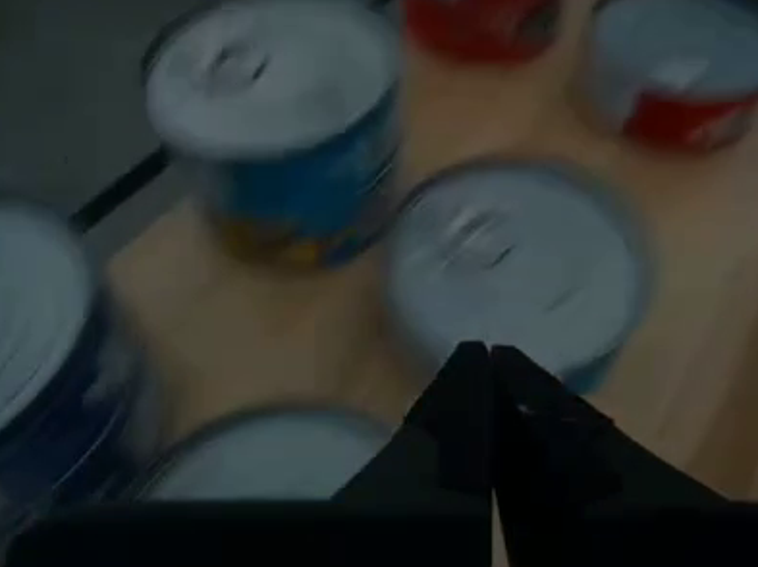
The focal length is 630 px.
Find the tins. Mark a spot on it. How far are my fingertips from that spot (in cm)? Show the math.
Where the fingertips would meet: at (500, 378), depth ≈ 11.0 cm
Tins: at (519, 265), depth ≈ 19.2 cm
Ahead = object depth - fingertip depth = 19.2 - 11.0 = 8.2 cm
Right of the fingertips ≈ 1.4 cm
Down from the fingertips ≈ -2.0 cm
Straight-line distance = √(ahead² + right² + down²) = √(8.2² + 1.4² + (-2.0)²) = 8.6 cm
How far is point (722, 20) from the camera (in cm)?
27.1
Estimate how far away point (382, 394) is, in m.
0.201
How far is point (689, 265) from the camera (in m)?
0.235
